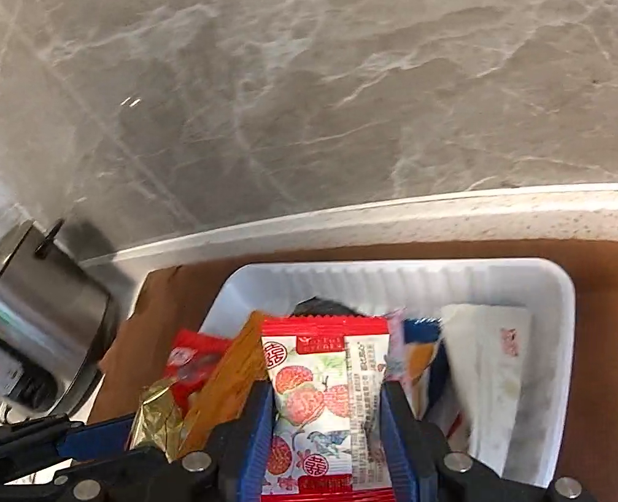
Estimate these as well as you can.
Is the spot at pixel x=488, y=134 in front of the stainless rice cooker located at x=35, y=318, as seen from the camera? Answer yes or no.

yes

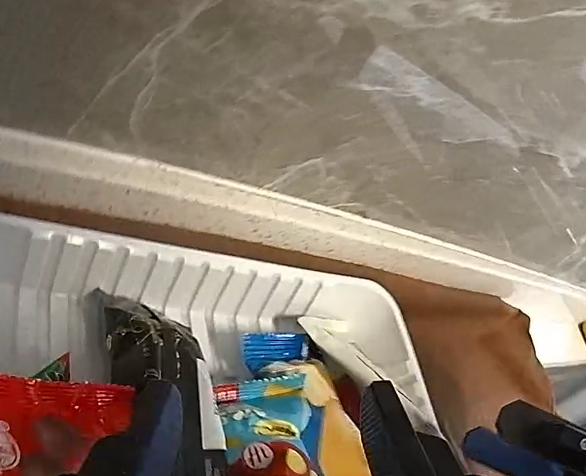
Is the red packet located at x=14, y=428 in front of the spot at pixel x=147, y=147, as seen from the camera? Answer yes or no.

yes

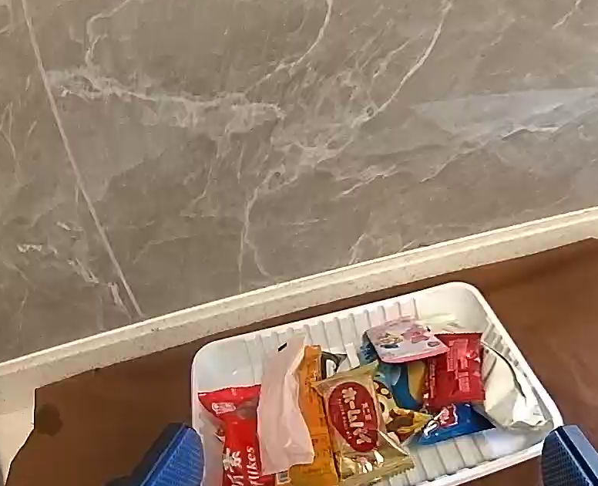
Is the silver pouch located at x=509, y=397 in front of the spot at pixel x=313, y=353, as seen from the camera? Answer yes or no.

yes

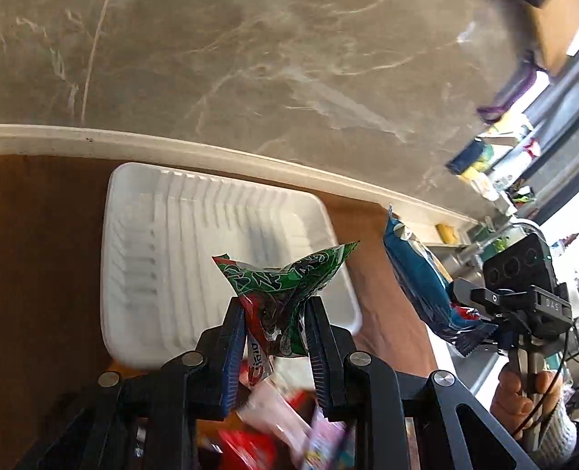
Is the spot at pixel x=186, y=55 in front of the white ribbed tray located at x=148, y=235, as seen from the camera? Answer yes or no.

yes

